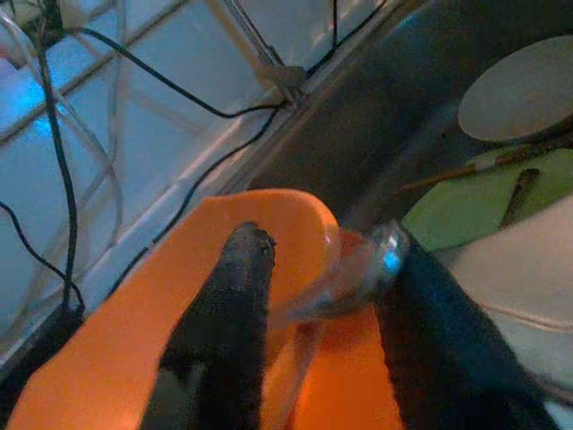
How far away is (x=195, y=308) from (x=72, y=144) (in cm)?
42.4

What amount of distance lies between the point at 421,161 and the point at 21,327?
542 millimetres

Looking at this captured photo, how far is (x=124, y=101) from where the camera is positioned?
0.435m

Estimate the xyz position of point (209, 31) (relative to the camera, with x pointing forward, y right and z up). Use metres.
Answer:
(0.486, -0.109, 0.257)

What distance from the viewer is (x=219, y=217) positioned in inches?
9.20

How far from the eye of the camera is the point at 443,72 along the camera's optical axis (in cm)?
53.6

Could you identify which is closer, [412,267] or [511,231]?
[412,267]

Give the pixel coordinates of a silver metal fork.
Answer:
(354, 273)

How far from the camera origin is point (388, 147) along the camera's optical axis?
539mm

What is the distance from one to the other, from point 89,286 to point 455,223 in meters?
0.432

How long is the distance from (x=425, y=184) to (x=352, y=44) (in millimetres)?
261

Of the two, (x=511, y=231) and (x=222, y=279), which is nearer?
(x=222, y=279)

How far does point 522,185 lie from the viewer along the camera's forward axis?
38.1 centimetres

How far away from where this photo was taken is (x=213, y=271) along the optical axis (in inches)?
3.04

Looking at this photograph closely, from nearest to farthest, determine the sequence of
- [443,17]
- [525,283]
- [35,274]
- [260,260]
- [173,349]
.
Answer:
1. [173,349]
2. [260,260]
3. [525,283]
4. [35,274]
5. [443,17]

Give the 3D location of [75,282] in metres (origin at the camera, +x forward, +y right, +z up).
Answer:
(0.431, -0.255, -0.072)

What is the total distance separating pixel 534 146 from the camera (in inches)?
15.93

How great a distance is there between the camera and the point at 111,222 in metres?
0.451
